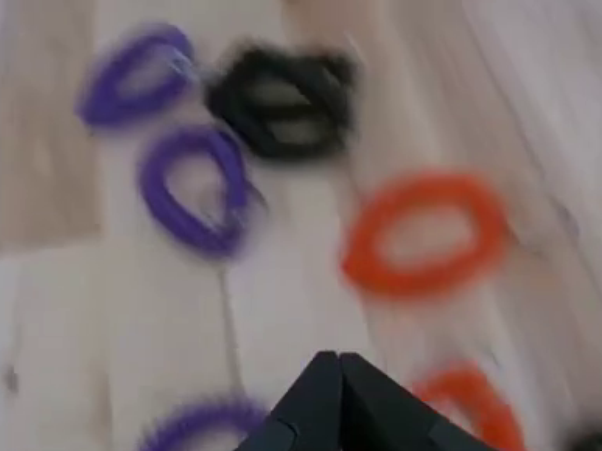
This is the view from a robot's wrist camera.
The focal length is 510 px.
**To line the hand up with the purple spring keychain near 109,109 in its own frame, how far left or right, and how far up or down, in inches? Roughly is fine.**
It's 3 in to the left and 2 in up.

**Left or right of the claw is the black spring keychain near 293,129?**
Left.

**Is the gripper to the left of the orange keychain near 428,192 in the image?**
yes

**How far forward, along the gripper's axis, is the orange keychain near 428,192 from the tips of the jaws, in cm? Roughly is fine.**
9 cm from the fingertips.

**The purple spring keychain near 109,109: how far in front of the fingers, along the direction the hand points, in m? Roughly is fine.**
Still 0.12 m.

